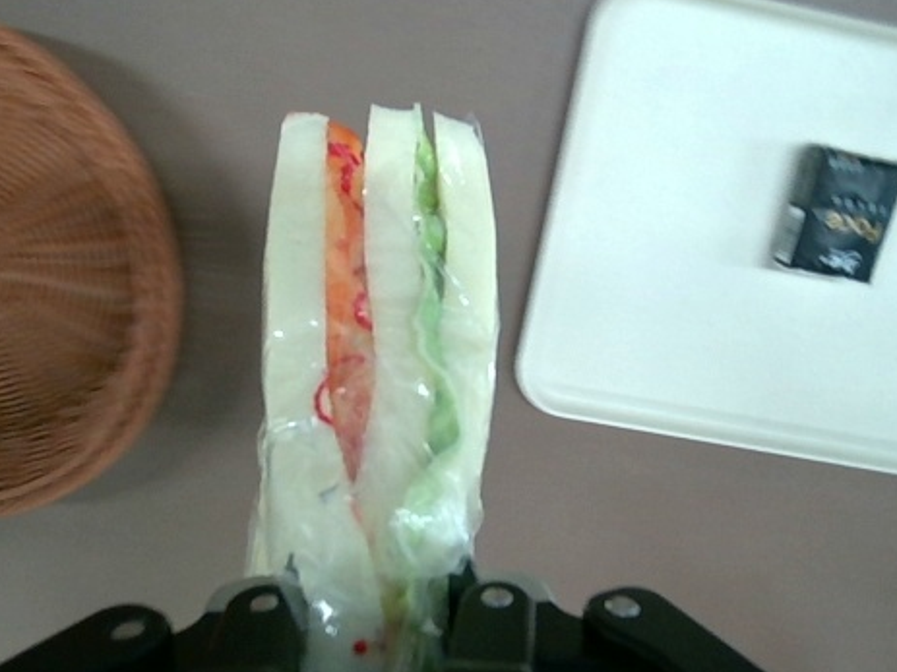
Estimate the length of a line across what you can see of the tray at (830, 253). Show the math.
Actual size ≈ 27.3 cm
Edge pixels: (791, 456), (875, 23)
Size in the image = √((875 - 791)² + (456 - 23)²) = 441 px
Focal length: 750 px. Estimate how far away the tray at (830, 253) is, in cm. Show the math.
Distance = focal length · actual size / size in the image = 750 · 27.3 / 441 = 46.4 cm
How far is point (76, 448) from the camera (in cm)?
44.2
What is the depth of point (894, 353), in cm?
48.1
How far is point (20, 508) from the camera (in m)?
0.442
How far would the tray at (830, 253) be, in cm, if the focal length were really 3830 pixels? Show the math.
Distance = focal length · actual size / size in the image = 3830 · 27.3 / 441 = 237.1 cm
